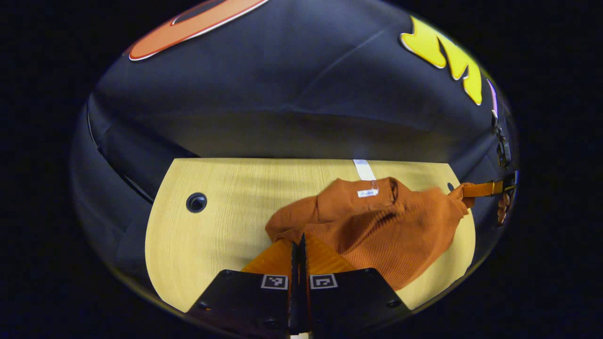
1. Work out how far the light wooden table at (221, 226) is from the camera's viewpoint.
245mm
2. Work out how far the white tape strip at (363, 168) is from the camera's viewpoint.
363mm
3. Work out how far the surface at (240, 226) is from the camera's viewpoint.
252mm
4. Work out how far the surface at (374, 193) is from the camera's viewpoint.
300mm
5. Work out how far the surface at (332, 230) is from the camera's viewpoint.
215mm
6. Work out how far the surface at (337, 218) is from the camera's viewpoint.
254mm
